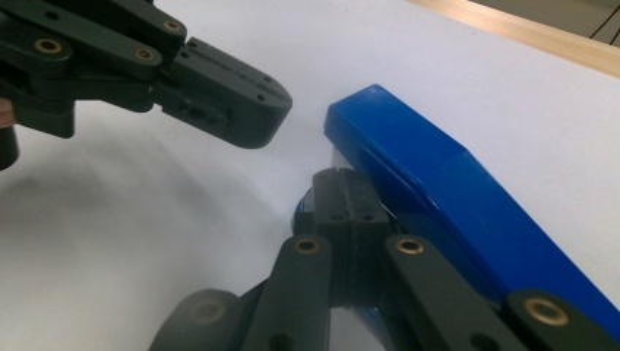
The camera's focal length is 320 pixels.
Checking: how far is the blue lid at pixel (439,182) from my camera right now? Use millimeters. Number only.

88

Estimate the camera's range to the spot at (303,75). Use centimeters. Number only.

22

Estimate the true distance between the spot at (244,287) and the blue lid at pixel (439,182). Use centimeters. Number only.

8

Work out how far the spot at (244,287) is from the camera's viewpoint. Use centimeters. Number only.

12

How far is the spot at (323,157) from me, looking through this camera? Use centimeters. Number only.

17

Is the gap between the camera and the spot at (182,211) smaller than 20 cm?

Yes

